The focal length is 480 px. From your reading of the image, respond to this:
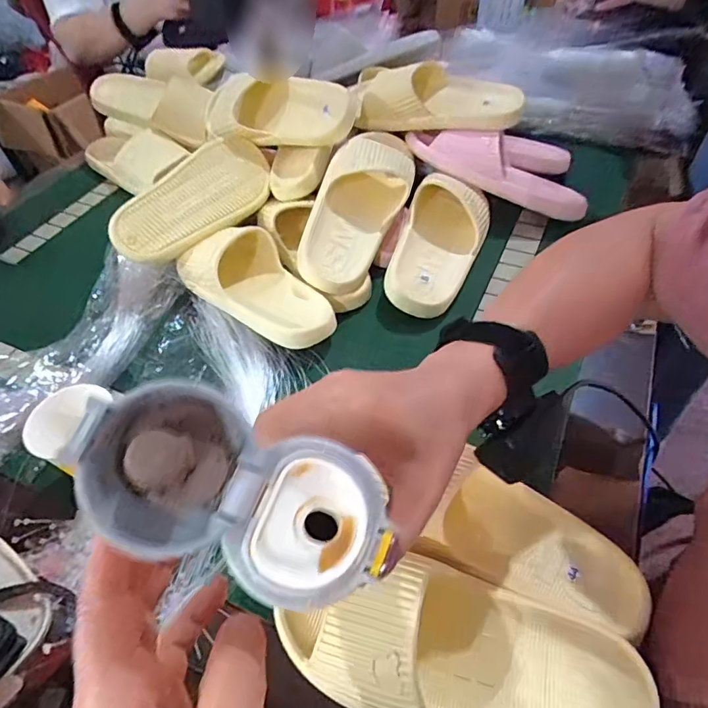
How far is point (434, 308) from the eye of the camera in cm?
55.0

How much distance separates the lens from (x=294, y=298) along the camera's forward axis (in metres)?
0.558

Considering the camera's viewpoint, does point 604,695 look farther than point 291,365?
No

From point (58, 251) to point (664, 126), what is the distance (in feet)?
3.095

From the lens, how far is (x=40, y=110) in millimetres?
1890

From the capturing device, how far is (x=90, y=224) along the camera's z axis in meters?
0.726

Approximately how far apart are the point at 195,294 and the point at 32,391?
0.196m

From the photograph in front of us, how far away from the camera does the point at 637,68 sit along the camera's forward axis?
0.665m

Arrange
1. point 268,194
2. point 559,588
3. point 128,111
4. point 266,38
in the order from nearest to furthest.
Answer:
1. point 559,588
2. point 268,194
3. point 128,111
4. point 266,38

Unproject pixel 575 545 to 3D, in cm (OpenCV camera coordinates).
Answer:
(17.2, 14.9, 37.4)

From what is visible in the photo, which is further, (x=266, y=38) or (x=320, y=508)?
(x=266, y=38)

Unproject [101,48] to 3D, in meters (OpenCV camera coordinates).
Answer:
(-0.582, -0.705, 1.113)

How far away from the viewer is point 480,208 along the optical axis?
0.618 metres

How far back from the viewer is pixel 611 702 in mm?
291

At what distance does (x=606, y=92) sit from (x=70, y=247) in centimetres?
82.8

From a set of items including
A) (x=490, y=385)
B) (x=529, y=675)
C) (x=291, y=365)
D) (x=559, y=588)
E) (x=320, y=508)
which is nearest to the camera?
(x=320, y=508)

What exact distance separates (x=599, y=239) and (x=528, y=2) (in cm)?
103.8

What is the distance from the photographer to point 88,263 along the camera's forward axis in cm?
67.9

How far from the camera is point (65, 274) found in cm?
67.4

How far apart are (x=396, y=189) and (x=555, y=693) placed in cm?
54.5

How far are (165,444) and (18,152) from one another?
2.497m

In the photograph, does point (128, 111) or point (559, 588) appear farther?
point (128, 111)

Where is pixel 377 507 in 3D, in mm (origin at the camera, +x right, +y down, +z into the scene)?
(9, 59, 184)
